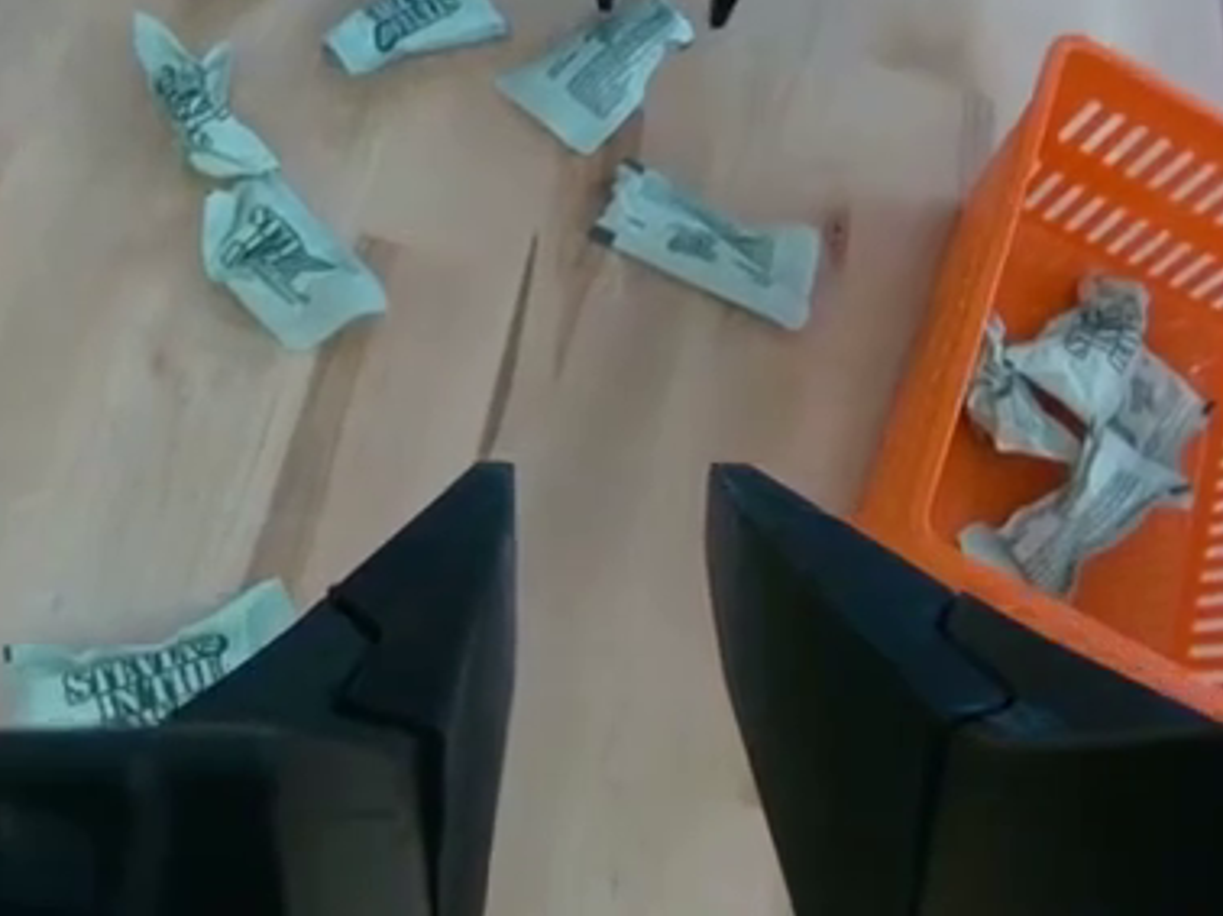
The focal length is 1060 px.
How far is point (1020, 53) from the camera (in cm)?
34.4
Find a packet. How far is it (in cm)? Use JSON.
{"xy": [580, 89], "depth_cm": 29.7}
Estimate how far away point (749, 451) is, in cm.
26.8
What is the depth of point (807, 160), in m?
0.309
